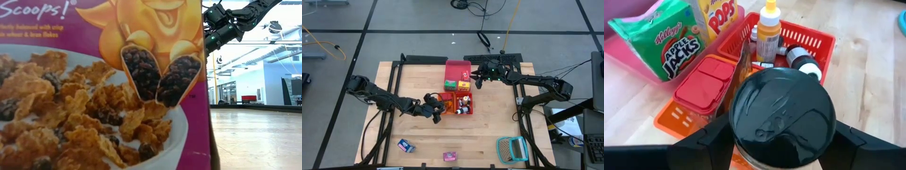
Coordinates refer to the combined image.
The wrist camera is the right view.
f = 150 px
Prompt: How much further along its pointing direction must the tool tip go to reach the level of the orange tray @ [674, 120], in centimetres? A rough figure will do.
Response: Estimated 5 centimetres.

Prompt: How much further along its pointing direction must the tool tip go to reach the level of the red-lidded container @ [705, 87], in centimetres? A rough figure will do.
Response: Estimated 4 centimetres.

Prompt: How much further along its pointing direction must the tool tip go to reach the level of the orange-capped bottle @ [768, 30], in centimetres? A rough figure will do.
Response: Estimated 13 centimetres.

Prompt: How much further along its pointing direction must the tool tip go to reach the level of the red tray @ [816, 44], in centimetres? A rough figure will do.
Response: Estimated 17 centimetres.

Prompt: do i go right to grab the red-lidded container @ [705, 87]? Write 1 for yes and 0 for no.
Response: 0

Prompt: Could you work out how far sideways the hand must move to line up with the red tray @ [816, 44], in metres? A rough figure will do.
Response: It's 0.09 metres right.

